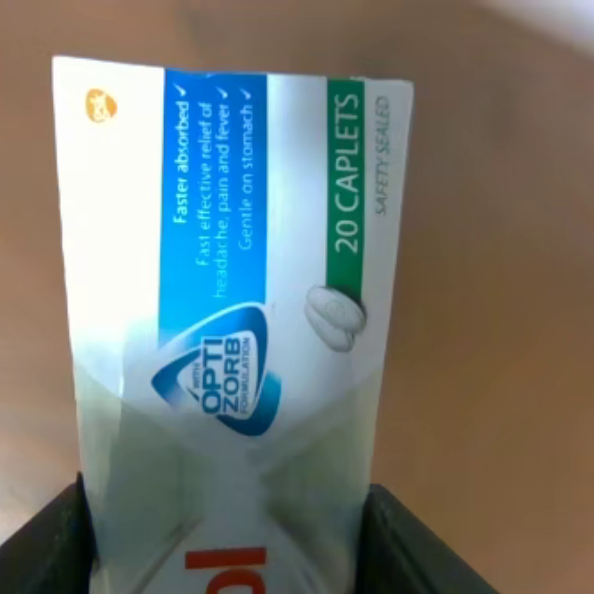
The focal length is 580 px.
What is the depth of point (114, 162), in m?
0.076
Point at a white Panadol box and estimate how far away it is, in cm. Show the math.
Pixel: (233, 169)
Endpoints: (73, 347), (381, 369)
Apparent size = sqrt((381 - 73)^2 + (369 - 347)^2) = 309 px
True size: about 4.3 cm
Depth = focal length * true size / apparent size = 580 * 4.3 / 309 = 8.1 cm
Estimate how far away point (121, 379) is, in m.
0.079
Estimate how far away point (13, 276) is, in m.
0.272
